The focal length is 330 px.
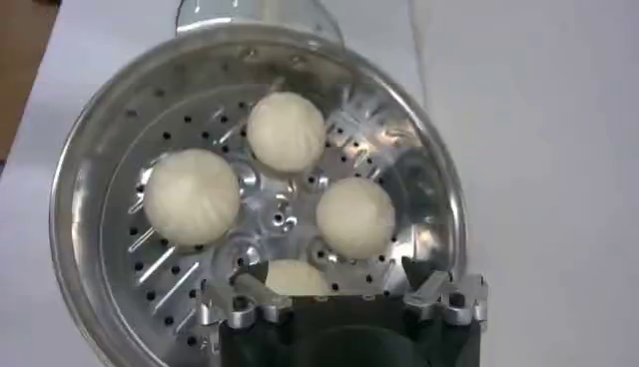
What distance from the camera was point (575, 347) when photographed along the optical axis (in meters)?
0.358

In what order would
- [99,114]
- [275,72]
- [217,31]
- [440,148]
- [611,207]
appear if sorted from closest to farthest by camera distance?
[99,114], [217,31], [440,148], [275,72], [611,207]

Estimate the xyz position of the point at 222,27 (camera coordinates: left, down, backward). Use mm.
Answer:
(80, -130, -261)

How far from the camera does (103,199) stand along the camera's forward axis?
245 millimetres

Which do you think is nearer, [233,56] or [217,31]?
[217,31]

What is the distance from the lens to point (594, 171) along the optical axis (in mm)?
371

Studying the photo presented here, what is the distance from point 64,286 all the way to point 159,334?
0.084 metres

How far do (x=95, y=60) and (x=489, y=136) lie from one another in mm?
567

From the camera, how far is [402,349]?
102 millimetres

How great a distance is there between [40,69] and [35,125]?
85 mm

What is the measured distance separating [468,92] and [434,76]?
0.364ft

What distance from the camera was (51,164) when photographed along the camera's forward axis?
392 mm

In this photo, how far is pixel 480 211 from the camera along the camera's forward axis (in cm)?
46.2

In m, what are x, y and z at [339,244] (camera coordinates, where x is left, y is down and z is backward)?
(-0.016, 0.050, -0.291)

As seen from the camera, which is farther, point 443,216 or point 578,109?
point 578,109

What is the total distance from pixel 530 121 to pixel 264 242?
0.363m

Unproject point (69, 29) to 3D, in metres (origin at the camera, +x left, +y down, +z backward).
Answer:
(0.360, -0.226, -0.458)

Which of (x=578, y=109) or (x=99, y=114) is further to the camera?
(x=578, y=109)

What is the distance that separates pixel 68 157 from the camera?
194 mm

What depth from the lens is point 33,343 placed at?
32.9cm

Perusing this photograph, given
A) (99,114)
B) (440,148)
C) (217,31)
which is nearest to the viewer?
(99,114)

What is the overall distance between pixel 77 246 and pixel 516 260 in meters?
0.449

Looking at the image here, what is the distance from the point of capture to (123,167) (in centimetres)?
26.7
